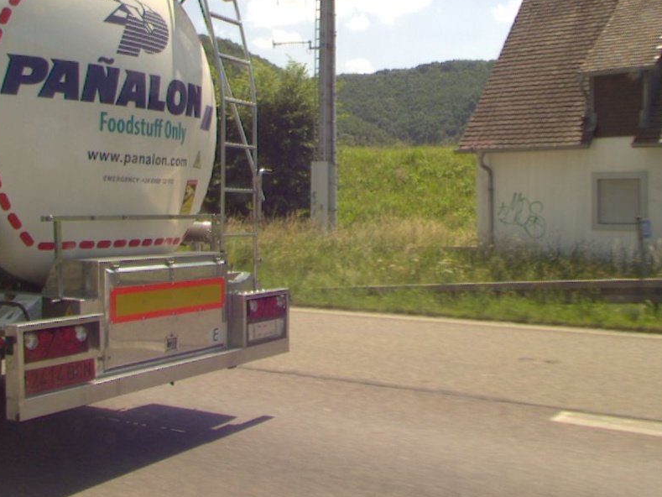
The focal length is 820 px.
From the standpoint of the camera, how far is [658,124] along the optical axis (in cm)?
1692

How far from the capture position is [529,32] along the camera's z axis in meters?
20.9

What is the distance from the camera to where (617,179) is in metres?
17.6

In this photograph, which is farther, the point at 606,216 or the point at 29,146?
the point at 606,216

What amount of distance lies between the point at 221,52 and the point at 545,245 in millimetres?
14327

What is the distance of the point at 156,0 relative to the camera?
498 centimetres

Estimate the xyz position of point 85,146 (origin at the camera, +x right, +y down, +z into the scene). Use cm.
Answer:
(-137, -55, 456)

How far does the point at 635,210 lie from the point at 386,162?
1803 cm

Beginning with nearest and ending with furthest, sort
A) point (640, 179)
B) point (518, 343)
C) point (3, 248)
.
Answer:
1. point (3, 248)
2. point (518, 343)
3. point (640, 179)

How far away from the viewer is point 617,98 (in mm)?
17510

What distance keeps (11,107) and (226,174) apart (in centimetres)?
160

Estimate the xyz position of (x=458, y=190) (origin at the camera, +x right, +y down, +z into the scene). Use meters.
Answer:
(4.90, -2.16, 31.69)

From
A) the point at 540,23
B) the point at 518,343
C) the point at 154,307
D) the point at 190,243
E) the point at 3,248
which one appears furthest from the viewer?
the point at 540,23

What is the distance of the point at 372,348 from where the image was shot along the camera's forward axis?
29.5ft

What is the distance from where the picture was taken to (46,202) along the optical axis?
15.0 ft

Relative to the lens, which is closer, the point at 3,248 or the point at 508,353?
the point at 3,248

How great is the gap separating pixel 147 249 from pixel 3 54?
54.9 inches

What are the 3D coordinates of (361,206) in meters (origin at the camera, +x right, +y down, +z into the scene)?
(1.17, -1.59, 32.22)

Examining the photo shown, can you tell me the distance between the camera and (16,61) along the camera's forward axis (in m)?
4.36

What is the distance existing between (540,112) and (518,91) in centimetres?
109

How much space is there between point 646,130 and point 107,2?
48.0ft

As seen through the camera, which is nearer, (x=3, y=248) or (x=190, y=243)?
(x=3, y=248)

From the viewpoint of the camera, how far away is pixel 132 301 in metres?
4.52
